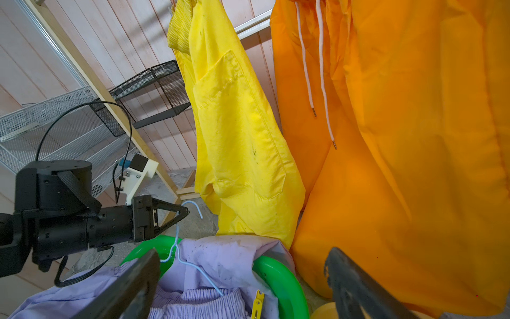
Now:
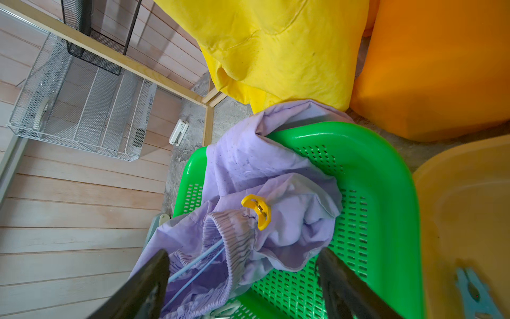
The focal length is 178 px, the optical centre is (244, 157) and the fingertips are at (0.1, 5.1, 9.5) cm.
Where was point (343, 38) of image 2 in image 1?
[291, 211]
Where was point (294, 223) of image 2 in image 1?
out of view
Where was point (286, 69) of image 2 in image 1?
[260, 214]
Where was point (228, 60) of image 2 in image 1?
[224, 188]
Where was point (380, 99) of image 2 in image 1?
[303, 256]
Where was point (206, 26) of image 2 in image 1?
[225, 172]
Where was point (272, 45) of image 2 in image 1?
[256, 199]
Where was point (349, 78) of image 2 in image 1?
[292, 232]
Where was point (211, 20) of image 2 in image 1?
[229, 171]
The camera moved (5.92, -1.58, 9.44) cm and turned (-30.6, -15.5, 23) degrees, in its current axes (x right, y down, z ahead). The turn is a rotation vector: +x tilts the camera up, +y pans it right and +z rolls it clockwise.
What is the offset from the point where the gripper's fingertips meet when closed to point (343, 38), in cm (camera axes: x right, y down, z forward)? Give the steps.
Same point in image 1: (291, 211)
Lens distortion: small, but non-square pixels can throw off triangulation
Depth ≈ 14.9 cm
Right of the camera ≈ 8.3 cm
Down from the camera ≈ -9.3 cm
Offset = (right, down, depth) - fingertips = (8.3, -9.3, 14.9) - (0.1, 5.1, 9.5) = (8.2, -14.4, 5.4) cm
If I closed now, would that point be between the fingertips? no
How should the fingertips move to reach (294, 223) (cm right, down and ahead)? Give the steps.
Same point in image 1: out of view, so can't triangulate
Depth ≈ 19.3 cm
Right of the camera ≈ 5.4 cm
Down from the camera ≈ 6.7 cm
Offset = (right, down, depth) - fingertips = (5.4, 6.7, 19.3) - (0.1, 5.1, 9.5) = (5.3, 1.6, 9.8) cm
If I closed now, would that point be between the fingertips? no
